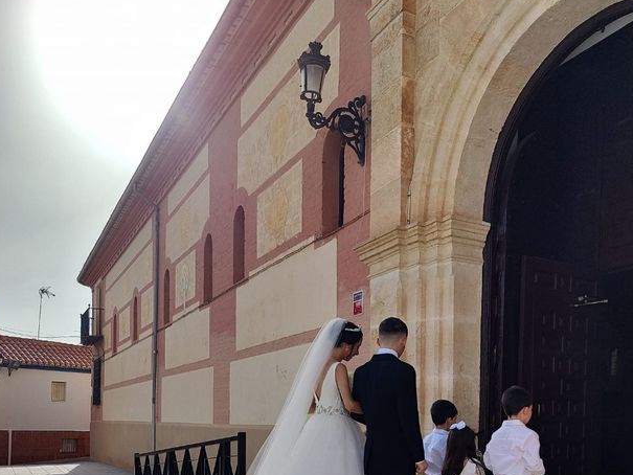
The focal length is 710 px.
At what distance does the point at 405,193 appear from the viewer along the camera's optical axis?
522 centimetres

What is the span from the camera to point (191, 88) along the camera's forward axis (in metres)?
11.1

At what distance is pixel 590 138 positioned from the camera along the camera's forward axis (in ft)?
19.0

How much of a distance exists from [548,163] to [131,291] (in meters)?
14.1

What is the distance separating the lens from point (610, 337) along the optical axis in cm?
575

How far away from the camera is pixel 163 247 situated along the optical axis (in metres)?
14.5

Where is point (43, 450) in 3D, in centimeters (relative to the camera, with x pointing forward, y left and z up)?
(2593, 993, -774)

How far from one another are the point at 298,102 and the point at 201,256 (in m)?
4.49

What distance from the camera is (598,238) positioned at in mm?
5654

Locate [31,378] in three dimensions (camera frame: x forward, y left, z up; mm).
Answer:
(27144, 10833, -5357)

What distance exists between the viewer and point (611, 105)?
5717mm

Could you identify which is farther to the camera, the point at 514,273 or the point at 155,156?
the point at 155,156

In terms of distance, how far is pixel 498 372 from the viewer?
16.1ft

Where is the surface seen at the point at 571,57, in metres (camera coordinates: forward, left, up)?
(5.51, -1.99, 1.41)

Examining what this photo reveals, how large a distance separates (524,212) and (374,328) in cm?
145

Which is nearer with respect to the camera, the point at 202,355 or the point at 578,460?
the point at 578,460

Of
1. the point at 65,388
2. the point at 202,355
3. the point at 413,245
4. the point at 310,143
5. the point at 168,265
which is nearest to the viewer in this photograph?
the point at 413,245

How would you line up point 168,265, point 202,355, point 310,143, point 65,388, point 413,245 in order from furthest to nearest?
1. point 65,388
2. point 168,265
3. point 202,355
4. point 310,143
5. point 413,245

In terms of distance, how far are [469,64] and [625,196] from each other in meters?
1.81

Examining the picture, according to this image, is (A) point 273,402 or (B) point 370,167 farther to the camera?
(A) point 273,402

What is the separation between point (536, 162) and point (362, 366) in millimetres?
2488

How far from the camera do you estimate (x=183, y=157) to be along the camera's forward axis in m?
13.1

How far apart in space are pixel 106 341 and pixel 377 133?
18.4 m
